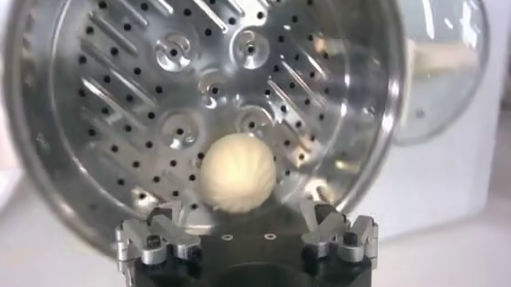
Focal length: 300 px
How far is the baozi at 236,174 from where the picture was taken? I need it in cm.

24.7 cm

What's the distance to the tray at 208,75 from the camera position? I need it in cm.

28.0 cm

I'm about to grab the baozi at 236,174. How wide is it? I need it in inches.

2.8 in

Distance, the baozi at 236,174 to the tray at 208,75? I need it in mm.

97 mm

